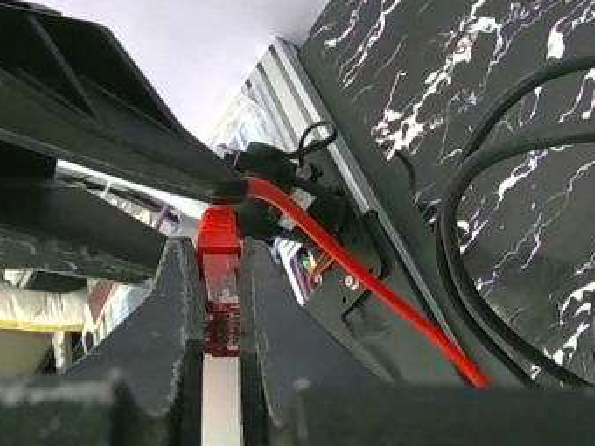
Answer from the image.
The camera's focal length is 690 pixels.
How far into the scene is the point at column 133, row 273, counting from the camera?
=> 16.6 cm
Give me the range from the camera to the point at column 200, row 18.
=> 84.4 cm
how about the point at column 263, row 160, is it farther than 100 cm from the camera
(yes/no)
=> No
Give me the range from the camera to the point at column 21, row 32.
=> 18.2 cm
